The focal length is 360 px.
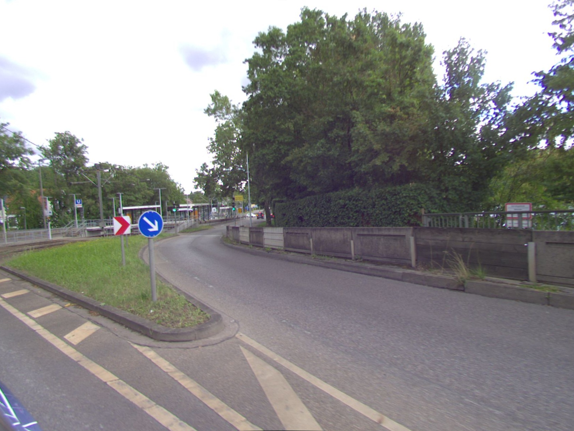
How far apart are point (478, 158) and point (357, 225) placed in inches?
170

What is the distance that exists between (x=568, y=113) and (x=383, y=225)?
530 cm

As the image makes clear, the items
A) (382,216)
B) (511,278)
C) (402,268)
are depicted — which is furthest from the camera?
(382,216)

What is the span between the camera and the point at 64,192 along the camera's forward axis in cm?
5776

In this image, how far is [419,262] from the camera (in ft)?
26.7

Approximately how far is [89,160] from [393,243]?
6088 cm

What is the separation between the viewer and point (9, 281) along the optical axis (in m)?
10.6

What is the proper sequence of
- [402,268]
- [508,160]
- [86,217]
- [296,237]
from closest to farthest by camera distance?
[402,268]
[508,160]
[296,237]
[86,217]

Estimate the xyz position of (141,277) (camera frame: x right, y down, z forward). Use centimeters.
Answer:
(-370, 152, 910)

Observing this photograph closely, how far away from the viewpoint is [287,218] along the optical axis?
19143mm

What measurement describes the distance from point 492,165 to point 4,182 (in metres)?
54.2

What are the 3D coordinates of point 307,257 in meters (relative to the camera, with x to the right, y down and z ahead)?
(0.72, 1.41, 12.46)

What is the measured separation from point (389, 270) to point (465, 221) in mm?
3381

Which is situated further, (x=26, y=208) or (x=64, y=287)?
(x=26, y=208)

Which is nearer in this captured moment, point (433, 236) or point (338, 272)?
point (433, 236)

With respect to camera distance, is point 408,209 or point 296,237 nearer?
point 408,209

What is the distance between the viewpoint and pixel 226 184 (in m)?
42.4

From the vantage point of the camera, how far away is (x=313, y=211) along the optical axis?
14.8 meters

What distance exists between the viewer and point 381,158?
1051cm

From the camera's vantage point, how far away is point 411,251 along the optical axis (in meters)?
8.37

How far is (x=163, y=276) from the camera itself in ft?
33.9

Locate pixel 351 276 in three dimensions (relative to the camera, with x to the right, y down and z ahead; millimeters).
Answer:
(1696, 1554, 9433)

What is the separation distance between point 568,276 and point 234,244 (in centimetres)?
1533
